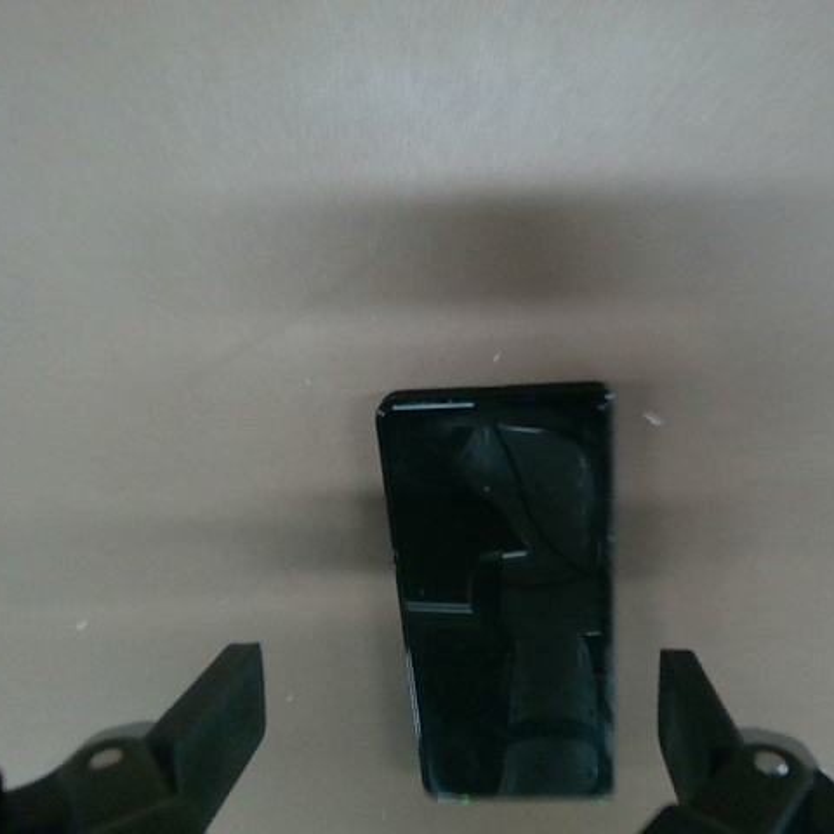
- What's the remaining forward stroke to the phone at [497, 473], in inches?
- 1.7 inches
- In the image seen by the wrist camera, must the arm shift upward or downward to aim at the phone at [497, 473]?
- Up
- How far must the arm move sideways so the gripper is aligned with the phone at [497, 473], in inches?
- 0.3 inches to the right
